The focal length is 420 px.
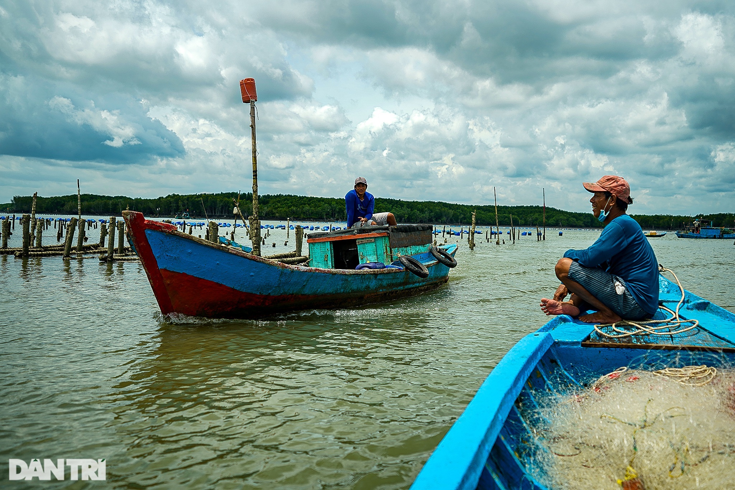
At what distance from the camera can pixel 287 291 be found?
780 centimetres

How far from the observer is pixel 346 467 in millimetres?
3145

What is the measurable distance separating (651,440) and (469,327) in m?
5.62

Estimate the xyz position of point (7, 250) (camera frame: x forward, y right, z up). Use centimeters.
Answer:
(2130, -1827, -26)

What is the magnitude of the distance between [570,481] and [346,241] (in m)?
9.48

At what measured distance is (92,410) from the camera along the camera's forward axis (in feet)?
13.3

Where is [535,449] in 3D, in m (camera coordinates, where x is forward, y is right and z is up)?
(2.36, 0.94, -1.15)

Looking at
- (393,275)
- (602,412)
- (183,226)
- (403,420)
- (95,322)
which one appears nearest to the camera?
(602,412)

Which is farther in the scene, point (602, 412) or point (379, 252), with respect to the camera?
point (379, 252)

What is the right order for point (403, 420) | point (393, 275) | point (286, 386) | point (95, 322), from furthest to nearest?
point (393, 275)
point (95, 322)
point (286, 386)
point (403, 420)

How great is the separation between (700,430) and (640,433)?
309 mm

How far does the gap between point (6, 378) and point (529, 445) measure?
5.74 meters

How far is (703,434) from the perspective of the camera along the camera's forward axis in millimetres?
2352

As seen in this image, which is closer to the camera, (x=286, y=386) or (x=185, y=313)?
(x=286, y=386)

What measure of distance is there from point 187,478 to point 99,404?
6.03ft

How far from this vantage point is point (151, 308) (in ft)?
30.9

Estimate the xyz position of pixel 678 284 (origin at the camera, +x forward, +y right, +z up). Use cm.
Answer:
(459, 341, -43)

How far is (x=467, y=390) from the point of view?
4.63m

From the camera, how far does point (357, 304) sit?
941cm

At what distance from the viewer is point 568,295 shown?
1522 cm

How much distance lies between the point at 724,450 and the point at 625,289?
2252 mm

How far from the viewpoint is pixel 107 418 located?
390cm

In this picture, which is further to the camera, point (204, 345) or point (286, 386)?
point (204, 345)
